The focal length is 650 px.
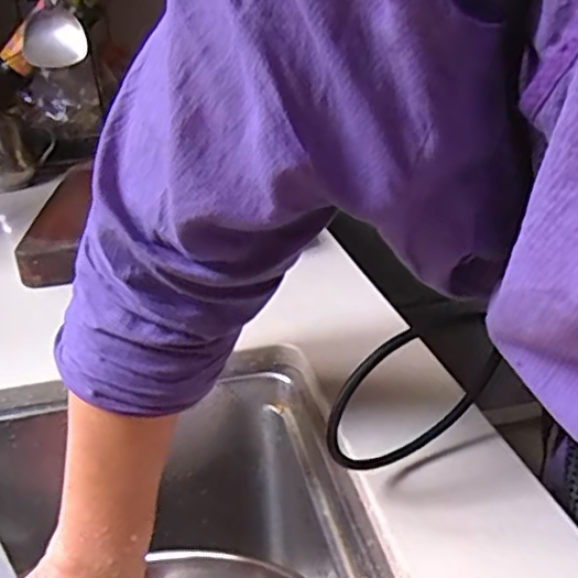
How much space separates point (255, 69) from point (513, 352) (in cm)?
15.4

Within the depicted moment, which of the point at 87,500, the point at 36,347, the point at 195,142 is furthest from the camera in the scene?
the point at 36,347

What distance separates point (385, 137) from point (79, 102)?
957 mm

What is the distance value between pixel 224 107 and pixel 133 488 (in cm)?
24.2

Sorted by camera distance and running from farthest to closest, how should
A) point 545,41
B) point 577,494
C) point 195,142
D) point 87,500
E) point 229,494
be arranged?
point 229,494, point 87,500, point 577,494, point 195,142, point 545,41

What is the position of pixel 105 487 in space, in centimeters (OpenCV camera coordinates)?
(-10.7, 11.4, 37.9)

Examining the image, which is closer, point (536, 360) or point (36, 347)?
point (536, 360)

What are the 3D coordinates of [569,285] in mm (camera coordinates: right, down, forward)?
(82, -1, 195)

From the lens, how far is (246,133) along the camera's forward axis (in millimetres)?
246

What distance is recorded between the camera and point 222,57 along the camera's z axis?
240 mm

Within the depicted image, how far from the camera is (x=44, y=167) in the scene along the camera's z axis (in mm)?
1024

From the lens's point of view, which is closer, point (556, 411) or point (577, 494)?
point (556, 411)

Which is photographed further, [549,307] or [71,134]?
[71,134]

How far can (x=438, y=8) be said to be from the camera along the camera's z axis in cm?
19.3

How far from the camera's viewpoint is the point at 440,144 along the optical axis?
0.23 metres

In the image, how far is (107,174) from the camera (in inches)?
12.31

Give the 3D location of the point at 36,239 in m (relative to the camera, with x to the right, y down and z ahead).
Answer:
(-0.252, -0.050, 0.636)

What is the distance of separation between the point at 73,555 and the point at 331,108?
305mm

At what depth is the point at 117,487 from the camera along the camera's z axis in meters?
0.38

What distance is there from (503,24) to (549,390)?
0.14 m

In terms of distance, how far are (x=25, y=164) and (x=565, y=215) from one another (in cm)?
95.8

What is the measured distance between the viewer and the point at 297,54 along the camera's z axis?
228mm

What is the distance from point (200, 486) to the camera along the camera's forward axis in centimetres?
53.0
